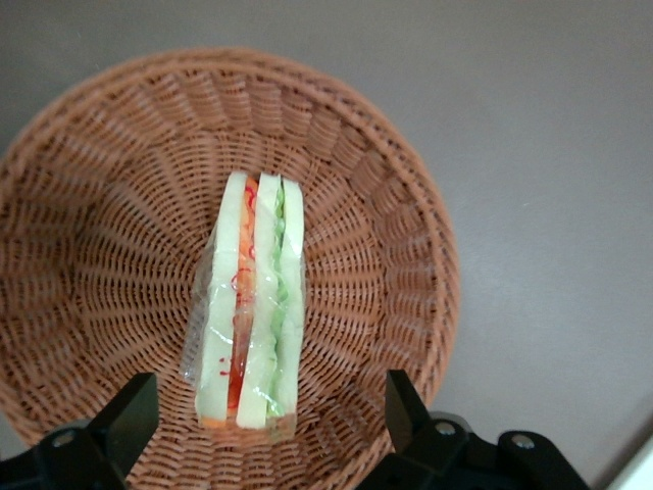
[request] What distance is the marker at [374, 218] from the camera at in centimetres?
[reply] I can't find the marker in this picture.
